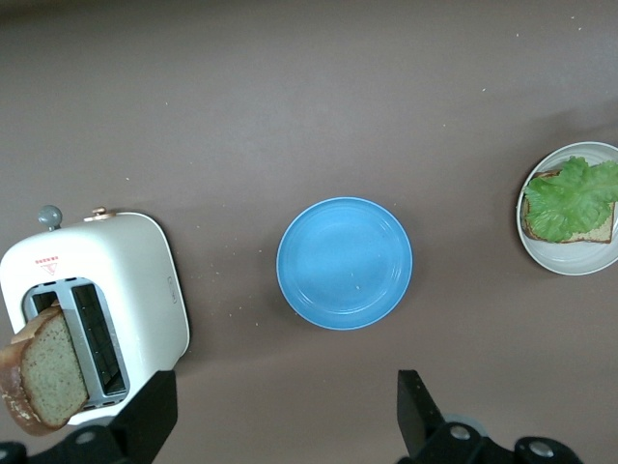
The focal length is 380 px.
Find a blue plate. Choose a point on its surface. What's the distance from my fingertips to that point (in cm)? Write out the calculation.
Where the fingertips would meet: at (288, 377), depth ≈ 16.4 cm
Blue plate: at (345, 263), depth ≈ 56.0 cm
Ahead = object depth − fingertip depth = 56.0 − 16.4 = 39.6 cm
Right of the fingertips ≈ 6.0 cm
Down from the fingertips ≈ -2.1 cm
Straight-line distance = √(ahead² + right² + down²) = √(39.6² + 6.0² + (-2.1)²) = 40.1 cm
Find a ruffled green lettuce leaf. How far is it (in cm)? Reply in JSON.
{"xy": [575, 193], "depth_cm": 53.1}
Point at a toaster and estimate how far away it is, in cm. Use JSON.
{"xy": [106, 280], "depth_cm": 39.3}
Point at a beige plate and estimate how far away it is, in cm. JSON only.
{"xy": [580, 263], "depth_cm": 56.9}
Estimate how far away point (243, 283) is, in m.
0.565
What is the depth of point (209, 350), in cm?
57.8
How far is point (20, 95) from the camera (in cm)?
50.8
